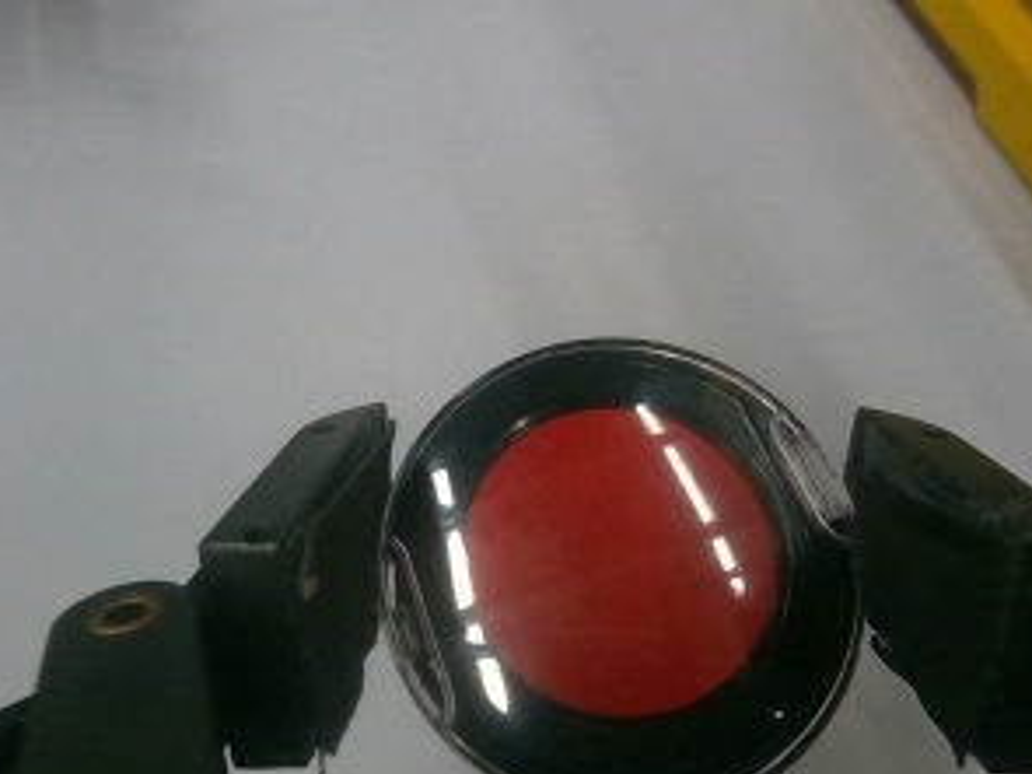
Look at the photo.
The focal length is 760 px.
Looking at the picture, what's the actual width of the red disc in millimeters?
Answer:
32
